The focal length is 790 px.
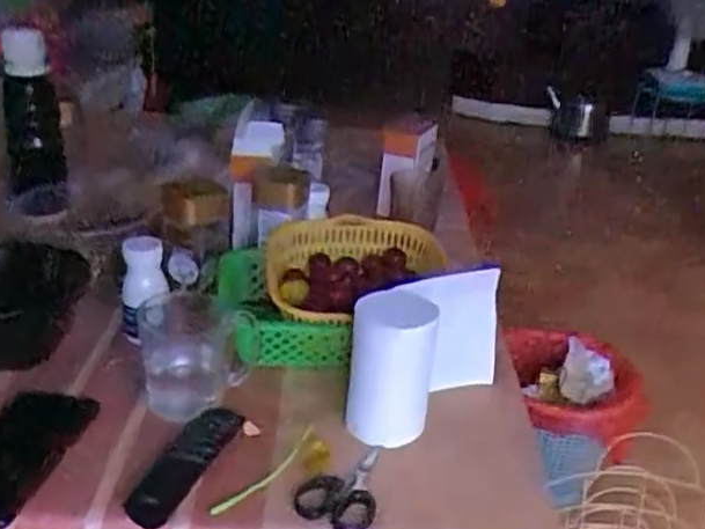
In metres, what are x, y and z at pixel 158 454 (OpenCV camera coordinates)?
(-0.177, 0.173, 0.710)

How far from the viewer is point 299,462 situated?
2.237 ft

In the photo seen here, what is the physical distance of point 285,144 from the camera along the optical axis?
3.459 ft

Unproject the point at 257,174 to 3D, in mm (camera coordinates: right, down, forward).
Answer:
(-117, -111, 973)

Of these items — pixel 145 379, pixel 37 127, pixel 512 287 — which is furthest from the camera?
pixel 512 287

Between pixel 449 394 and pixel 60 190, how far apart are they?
612 millimetres

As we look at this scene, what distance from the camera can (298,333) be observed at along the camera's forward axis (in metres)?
0.786

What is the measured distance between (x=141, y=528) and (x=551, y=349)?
2.911ft

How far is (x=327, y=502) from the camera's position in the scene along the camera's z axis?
637mm

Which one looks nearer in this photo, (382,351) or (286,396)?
(382,351)

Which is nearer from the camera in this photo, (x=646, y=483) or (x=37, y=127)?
(x=646, y=483)

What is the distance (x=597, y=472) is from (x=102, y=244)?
612 mm

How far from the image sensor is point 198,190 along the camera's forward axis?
929mm

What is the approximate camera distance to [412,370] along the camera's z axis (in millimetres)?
689

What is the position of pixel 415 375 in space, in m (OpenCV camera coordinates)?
(0.055, 0.098, 0.692)

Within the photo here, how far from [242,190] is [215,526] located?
0.472m

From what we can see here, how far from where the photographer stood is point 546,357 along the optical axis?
1.331 m

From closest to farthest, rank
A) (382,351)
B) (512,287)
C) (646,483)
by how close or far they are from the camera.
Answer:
(382,351)
(646,483)
(512,287)

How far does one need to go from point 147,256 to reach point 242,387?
15.9cm

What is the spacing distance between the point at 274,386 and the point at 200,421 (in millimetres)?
94

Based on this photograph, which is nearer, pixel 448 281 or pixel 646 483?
pixel 448 281

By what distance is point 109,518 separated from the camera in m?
0.614

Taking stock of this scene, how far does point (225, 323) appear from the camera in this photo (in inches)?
29.39
